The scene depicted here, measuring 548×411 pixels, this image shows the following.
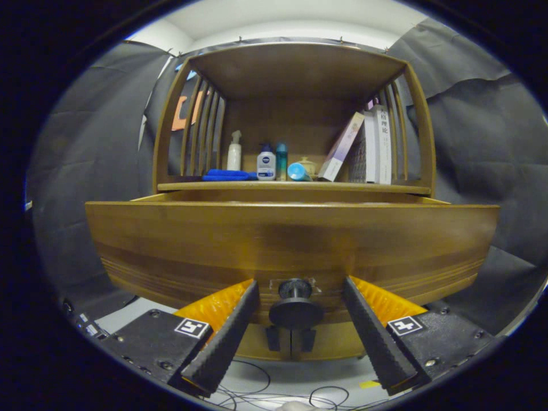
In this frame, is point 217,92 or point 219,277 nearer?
point 219,277

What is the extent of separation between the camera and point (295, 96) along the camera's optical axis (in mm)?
570

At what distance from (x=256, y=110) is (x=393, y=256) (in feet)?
2.195

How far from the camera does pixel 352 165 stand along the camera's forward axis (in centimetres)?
54.0

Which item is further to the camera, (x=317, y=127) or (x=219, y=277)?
(x=317, y=127)

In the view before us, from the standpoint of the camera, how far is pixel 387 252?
0.134 meters

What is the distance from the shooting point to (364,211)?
0.419 feet

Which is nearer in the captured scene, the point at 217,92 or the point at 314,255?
the point at 314,255

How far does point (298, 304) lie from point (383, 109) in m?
0.551

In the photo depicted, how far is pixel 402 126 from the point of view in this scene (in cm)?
34.8

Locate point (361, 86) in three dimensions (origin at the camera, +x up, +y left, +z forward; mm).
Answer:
(493, -287, 459)

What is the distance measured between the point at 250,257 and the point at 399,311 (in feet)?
0.395

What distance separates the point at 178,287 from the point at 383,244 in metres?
0.213

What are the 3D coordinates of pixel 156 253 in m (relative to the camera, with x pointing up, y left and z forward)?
(-0.056, 0.126, 0.156)

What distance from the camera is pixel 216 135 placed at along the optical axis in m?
0.576

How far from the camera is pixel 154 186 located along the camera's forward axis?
290 mm

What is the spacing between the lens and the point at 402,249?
13.2cm

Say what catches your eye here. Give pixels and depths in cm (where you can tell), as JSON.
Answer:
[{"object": "wooden drawer", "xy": [215, 240], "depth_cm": 14.4}, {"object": "blue cloth", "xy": [228, 175], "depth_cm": 48.0}, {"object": "countertop", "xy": [295, 186]}]
